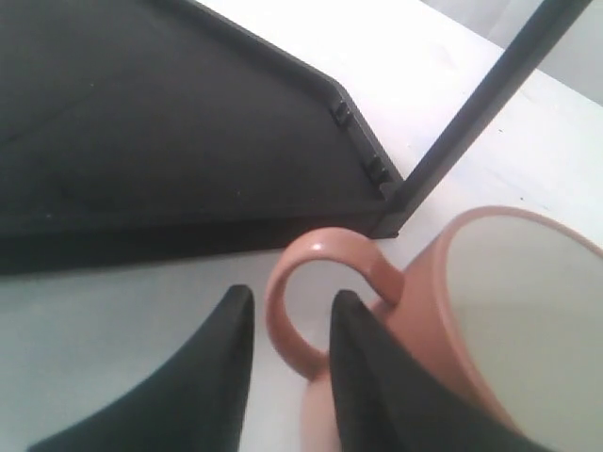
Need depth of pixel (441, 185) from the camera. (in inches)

11.5

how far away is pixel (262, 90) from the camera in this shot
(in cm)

28.2

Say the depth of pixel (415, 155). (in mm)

308

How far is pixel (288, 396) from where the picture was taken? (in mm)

165

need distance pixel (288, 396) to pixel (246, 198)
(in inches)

3.5

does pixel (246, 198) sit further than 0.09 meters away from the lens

yes

